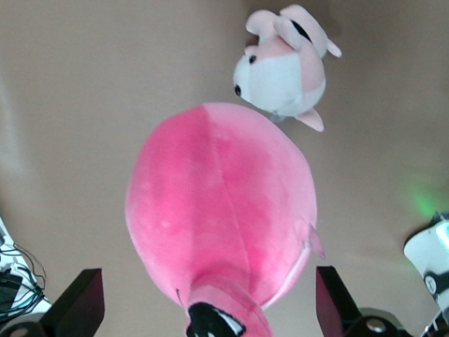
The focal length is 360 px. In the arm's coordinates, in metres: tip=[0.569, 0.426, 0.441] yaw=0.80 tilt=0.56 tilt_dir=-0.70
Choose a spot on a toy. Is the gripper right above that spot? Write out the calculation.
Toy: pixel (223, 206)
Spot straight below the gripper: (208, 129)
Gap right in the picture ≈ 0.008 m
Gap up in the picture ≈ -0.019 m
Picture right, in the arm's axes = (cos(yaw), sin(yaw)) = (cos(0.80), sin(0.80)) = (0.697, 0.717)
Picture up, in the arm's axes = (-sin(yaw), cos(yaw)) = (-0.717, 0.697)
Move = gap right × picture right + gap up × picture up = 0.008 × (0.697, 0.717) + (-0.019) × (-0.717, 0.697) = (0.019, -0.008) m
Goal = tip + move = (0.569, 0.426) + (0.019, -0.008) = (0.588, 0.418) m
Length of the move = √(0.019² + (-0.008)²) = 0.021 m
Lined up (within 0.02 m)? 0.021 ≥ 0.02, so no
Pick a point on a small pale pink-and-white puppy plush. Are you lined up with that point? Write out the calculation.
Small pale pink-and-white puppy plush: pixel (282, 74)
Spot straight below the gripper: (208, 129)
Gap right in the picture ≈ 0.088 m
Gap up in the picture ≈ -0.061 m, ignoring height (the point only appears above the landing spot because of the viewpoint)
Picture right, in the arm's axes = (cos(yaw), sin(yaw)) = (cos(0.80), sin(0.80)) = (0.697, 0.717)
Picture up, in the arm's axes = (-sin(yaw), cos(yaw)) = (-0.717, 0.697)
Move = gap right × picture right + gap up × picture up = 0.088 × (0.697, 0.717) + (-0.061) × (-0.717, 0.697) = (0.105, 0.021) m
Goal = tip + move = (0.569, 0.426) + (0.105, 0.021) = (0.674, 0.447) m
Length of the move = √(0.105² + 0.021²) = 0.107 m
Lined up (within 0.02 m)? 0.107 ≥ 0.02, so no
